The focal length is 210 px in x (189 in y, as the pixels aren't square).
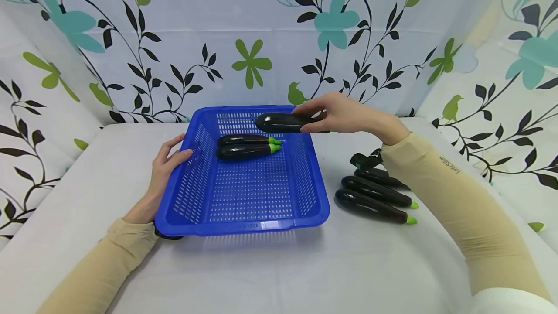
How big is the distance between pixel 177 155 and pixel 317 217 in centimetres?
27.5

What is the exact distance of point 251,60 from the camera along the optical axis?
535 millimetres

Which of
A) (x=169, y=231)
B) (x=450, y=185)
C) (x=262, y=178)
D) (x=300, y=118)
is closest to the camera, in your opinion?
(x=450, y=185)

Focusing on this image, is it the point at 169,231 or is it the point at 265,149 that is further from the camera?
the point at 265,149

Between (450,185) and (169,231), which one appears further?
(169,231)

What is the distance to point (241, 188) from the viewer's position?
46.9cm

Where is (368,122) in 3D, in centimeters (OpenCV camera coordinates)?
(12.8, -5.7, 31.4)

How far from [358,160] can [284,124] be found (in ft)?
0.557

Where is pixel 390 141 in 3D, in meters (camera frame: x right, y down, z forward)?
(0.162, -0.026, 0.317)

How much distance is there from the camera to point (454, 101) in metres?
0.596

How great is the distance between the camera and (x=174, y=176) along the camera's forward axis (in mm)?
367

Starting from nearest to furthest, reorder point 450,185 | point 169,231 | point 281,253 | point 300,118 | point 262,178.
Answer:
point 450,185, point 169,231, point 281,253, point 300,118, point 262,178

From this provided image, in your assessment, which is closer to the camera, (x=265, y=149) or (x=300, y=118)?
(x=300, y=118)

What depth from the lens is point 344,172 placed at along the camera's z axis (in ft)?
1.694

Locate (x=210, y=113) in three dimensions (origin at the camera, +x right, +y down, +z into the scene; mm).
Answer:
(-182, -122, 530)

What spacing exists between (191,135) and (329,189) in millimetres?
329

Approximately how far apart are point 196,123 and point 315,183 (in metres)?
0.309

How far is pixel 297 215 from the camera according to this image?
425mm

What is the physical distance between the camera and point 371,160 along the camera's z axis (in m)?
0.355

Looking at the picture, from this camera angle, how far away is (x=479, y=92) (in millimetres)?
535

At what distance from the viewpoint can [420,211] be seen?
437 millimetres

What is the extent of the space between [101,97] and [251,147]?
1.570 feet

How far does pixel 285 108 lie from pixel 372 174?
0.277 meters
